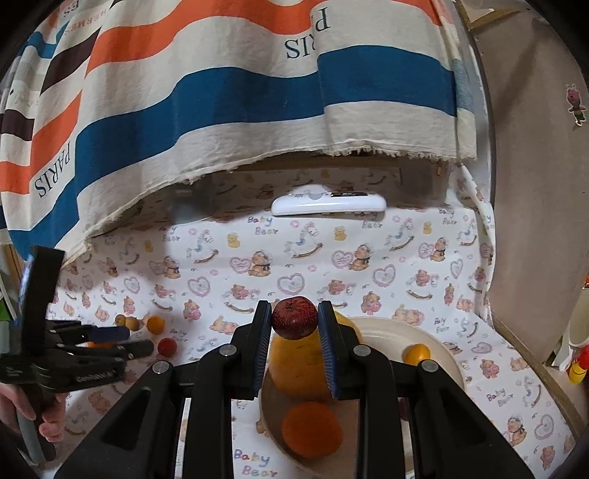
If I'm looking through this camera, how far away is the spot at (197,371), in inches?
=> 2.5 inches.
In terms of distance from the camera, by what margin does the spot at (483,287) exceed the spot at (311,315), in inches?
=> 6.0 inches.
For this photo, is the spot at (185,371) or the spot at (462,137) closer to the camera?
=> The spot at (185,371).
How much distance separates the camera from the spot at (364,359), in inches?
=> 2.8 inches.
